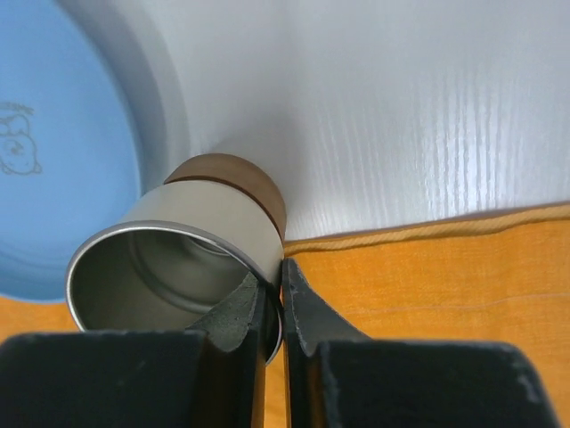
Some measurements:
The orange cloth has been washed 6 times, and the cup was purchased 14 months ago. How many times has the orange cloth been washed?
The orange cloth has been washed 6 times.
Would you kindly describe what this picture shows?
A dark gripper is positioned at the rim of a pale cup with a brown base, beside a round blue object and an orange cloth on a white surface.
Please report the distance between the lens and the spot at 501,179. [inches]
6.6
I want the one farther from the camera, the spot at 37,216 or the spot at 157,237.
spot at 37,216
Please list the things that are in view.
Cup, blue round object, orange cloth, gripper, white surface
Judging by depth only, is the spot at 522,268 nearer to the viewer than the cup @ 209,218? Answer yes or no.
no
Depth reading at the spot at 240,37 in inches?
6.6
